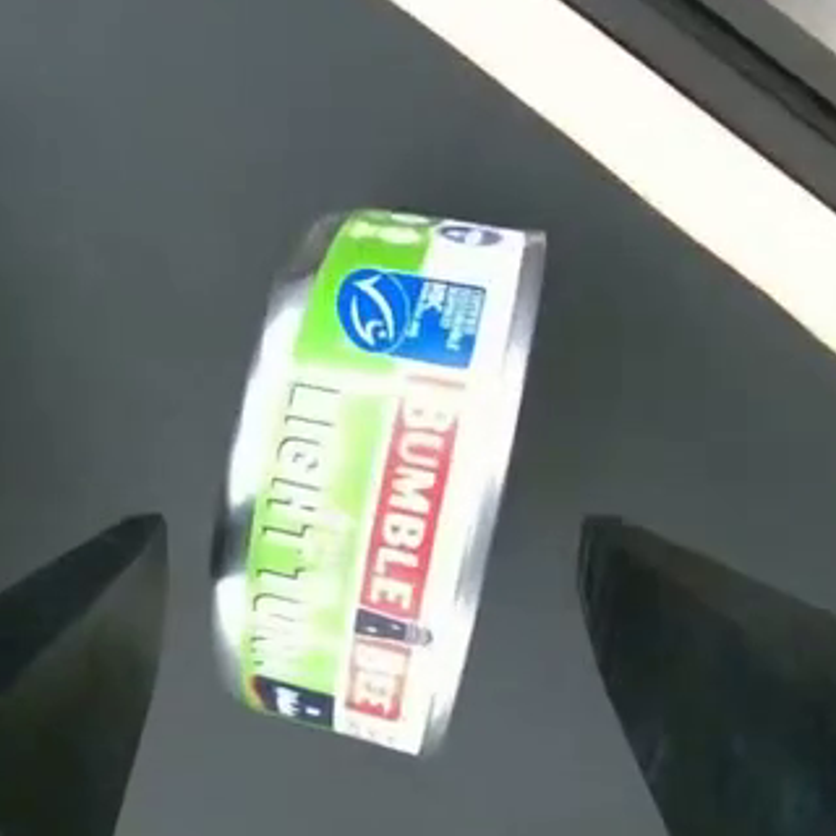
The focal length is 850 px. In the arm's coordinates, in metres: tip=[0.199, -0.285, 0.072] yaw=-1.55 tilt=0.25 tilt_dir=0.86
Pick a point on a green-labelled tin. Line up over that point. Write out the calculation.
Green-labelled tin: pixel (380, 474)
Spot straight below the gripper: (373, 566)
Gap right in the image ≈ 0.000 m
Gap up in the image ≈ 0.013 m
Image right, in the arm's axes = (cos(yaw), sin(yaw)) = (cos(-1.55), sin(-1.55)) = (0.021, -1.000)
Image up, in the arm's axes = (-sin(yaw), cos(yaw)) = (1.000, 0.021)
Move = gap right * image right + gap up * image up = 0.000 * (0.021, -1.000) + 0.013 * (1.000, 0.021) = (0.013, 0.000) m
New position = tip + move = (0.199, -0.285) + (0.013, 0.000) = (0.212, -0.285) m
Length of the move = sqrt(0.013^2 + 0.000^2) = 0.013 m
Already lined up (within 0.02 m)? 0.013 < 0.02, so yes
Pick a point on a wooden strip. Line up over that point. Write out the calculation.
Wooden strip: pixel (811, 228)
Spot straight below the gripper: (373, 566)
Gap right in the image ≈ 0.075 m
Gap up in the image ≈ 0.045 m
Image right, in the arm's axes = (cos(yaw), sin(yaw)) = (cos(-1.55), sin(-1.55)) = (0.021, -1.000)
Image up, in the arm's axes = (-sin(yaw), cos(yaw)) = (1.000, 0.021)
Move = gap right * image right + gap up * image up = 0.075 * (0.021, -1.000) + 0.045 * (1.000, 0.021) = (0.047, -0.074) m
New position = tip + move = (0.199, -0.285) + (0.047, -0.074) = (0.246, -0.359) m
Length of the move = sqrt(0.047^2 + (-0.074)^2) = 0.088 m
Already lined up (within 0.02 m)? 0.088 >= 0.02, so no
